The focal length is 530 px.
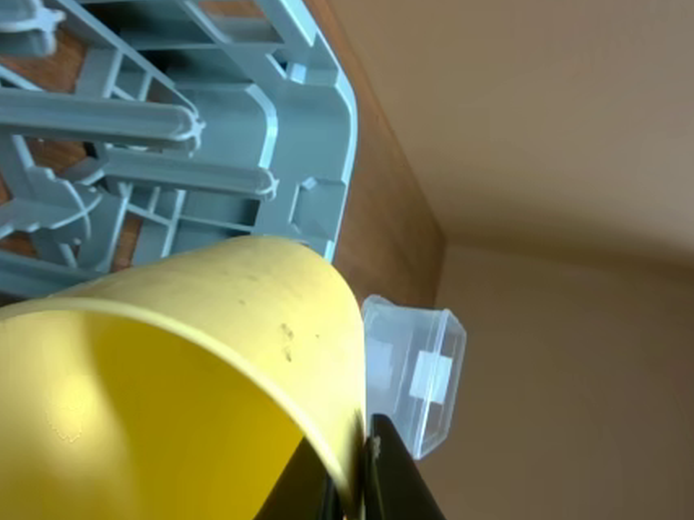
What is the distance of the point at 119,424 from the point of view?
0.431ft

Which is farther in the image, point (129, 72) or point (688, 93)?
point (688, 93)

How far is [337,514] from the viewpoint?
7.4cm

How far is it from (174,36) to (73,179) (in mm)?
72

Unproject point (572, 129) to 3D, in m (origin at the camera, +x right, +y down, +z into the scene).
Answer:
(0.240, -0.139, 0.552)

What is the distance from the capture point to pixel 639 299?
1022 millimetres

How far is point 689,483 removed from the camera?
94.8 centimetres

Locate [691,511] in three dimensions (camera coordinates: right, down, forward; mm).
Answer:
(625, 456, 942)

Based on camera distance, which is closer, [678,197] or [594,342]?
[678,197]

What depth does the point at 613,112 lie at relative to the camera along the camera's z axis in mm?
503

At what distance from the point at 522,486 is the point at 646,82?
0.86m

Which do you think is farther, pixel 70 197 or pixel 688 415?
pixel 688 415

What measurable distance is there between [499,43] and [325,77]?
0.28m

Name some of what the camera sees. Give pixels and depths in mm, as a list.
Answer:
- cup (127, 384): 133 mm

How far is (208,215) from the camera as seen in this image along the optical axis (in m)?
0.27

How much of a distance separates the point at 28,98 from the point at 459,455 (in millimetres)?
1088

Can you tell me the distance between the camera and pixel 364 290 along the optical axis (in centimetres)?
66.5

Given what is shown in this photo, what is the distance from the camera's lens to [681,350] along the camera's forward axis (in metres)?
0.98
